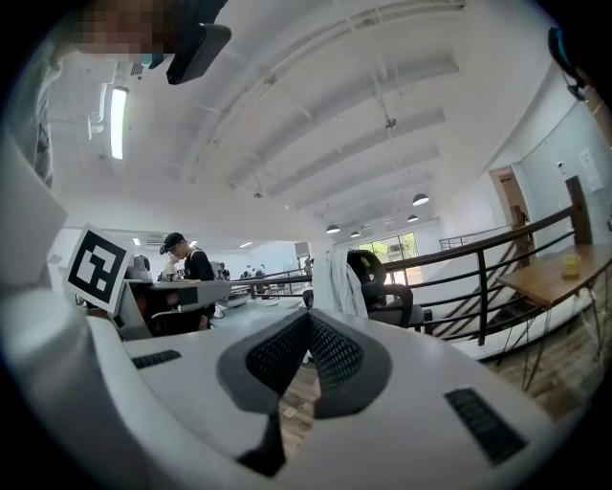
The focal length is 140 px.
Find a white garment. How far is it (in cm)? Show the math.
Pixel: (337, 279)
Edge pixels: (313, 289), (359, 282)
Span in pixels = √((359 - 313)² + (289 - 282)²) = 47 px
Real span ≈ 17.0 cm
Distance from the camera = focal length · real span / span in pixels = 140 · 17.0 / 47 = 50.6 cm
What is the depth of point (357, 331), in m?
0.071
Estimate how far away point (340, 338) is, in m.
0.071
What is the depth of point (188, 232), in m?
3.076
